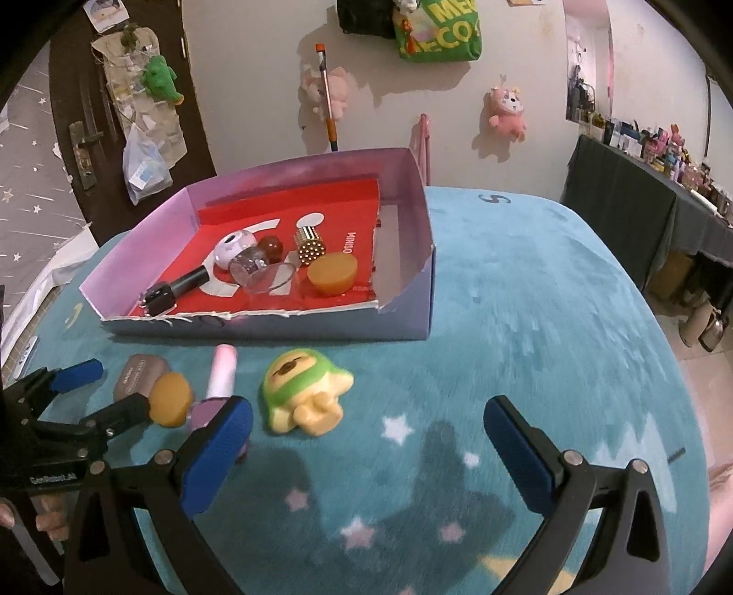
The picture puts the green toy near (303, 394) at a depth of 12.1 cm.
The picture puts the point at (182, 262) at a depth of 28.4 cm.
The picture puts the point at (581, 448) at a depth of 10.7 cm.
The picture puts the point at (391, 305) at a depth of 14.4 cm.
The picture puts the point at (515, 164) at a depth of 103.7 cm.
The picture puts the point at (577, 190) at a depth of 94.9 cm.
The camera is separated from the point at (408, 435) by 13.3 cm.
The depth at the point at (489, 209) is 29.6 cm.
